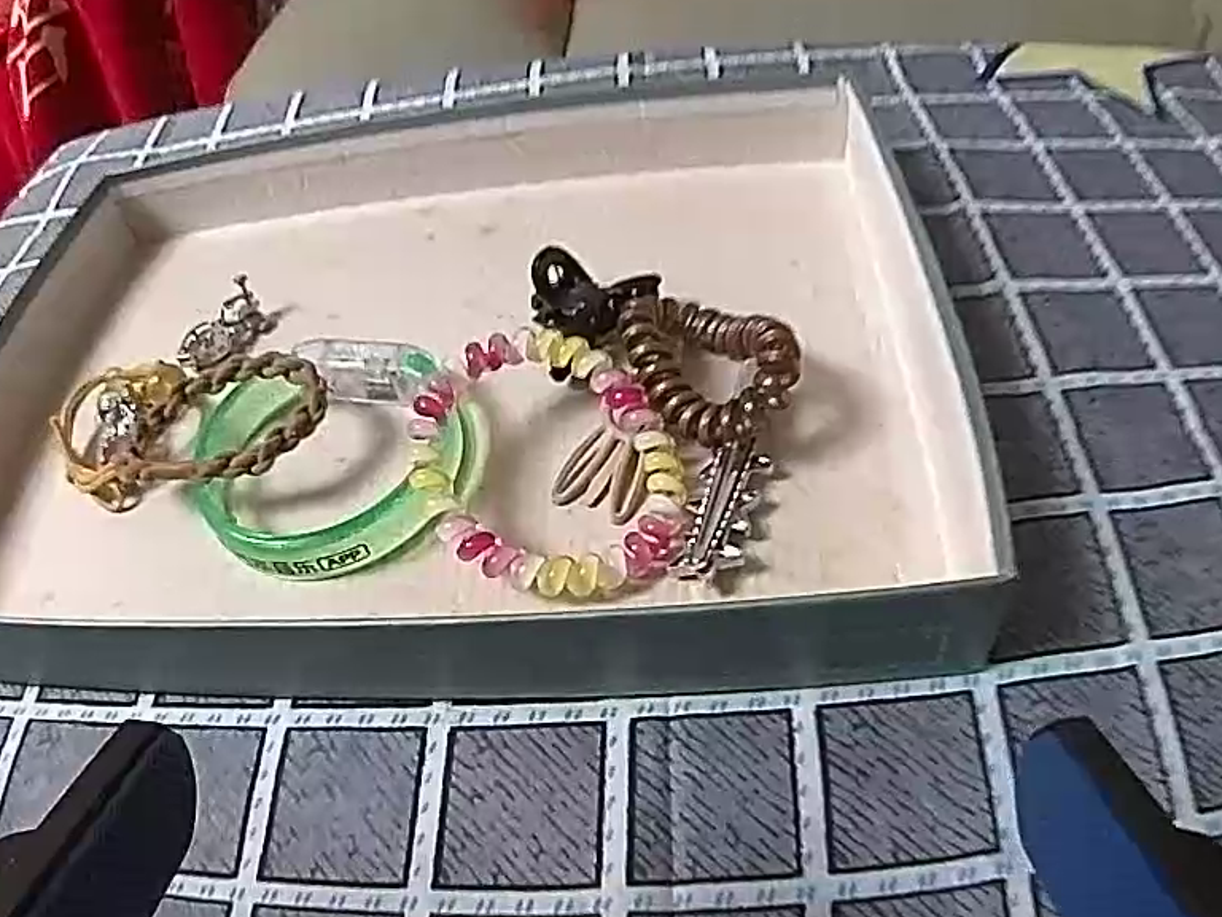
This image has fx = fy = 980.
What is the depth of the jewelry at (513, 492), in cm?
23.8
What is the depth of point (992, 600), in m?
0.175
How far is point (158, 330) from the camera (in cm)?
32.0
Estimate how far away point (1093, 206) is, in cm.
30.4
